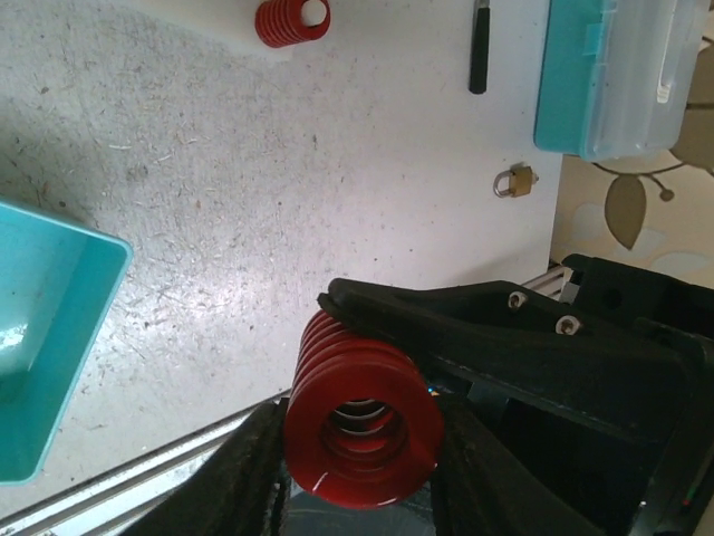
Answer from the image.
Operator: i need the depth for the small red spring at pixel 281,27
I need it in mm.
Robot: roughly 282 mm
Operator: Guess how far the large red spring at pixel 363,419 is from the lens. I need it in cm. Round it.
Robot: roughly 10 cm
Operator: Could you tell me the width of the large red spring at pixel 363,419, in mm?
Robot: roughly 31 mm
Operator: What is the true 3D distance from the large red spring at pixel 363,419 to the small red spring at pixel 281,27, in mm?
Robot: roughly 273 mm
